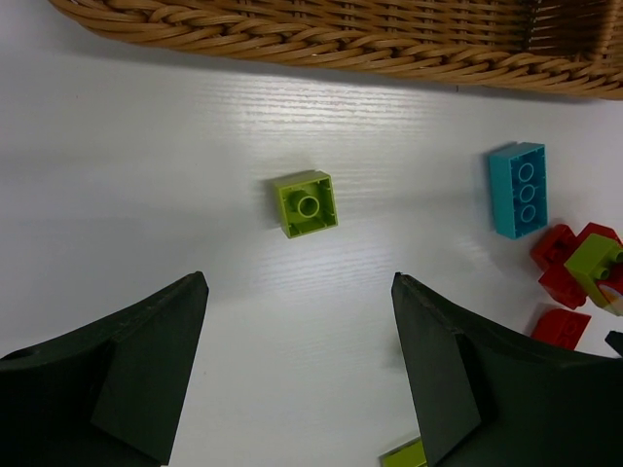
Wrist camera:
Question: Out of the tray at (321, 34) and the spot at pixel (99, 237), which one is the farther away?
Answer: It would be the spot at pixel (99, 237).

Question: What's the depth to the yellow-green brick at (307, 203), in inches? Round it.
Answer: Somewhere near 9 inches.

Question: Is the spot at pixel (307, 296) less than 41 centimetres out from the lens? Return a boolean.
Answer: true

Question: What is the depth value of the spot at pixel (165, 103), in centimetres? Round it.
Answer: I'd say 20 centimetres.

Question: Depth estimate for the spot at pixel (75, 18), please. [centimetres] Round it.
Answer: About 13 centimetres from the camera.

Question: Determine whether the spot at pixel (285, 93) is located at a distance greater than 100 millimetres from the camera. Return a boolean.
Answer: true

